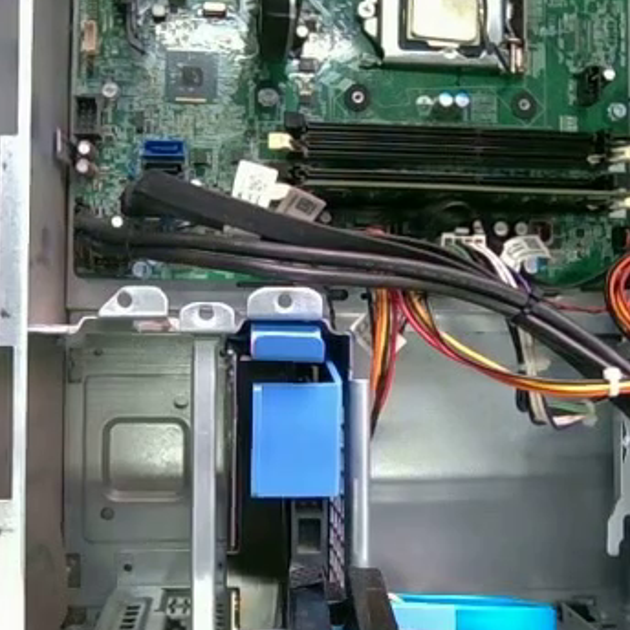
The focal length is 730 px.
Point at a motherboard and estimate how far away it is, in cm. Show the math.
Pixel: (343, 44)
Opposite edges: (74, 73), (627, 73)
Span in the image = 627 - 74 = 553 px
Actual span ≈ 24.4 cm
Depth = focal length * actual span / span in the image = 730 * 24.4 / 553 = 32.2 cm
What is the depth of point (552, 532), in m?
0.33
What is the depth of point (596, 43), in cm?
32.5
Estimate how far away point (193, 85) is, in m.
0.30
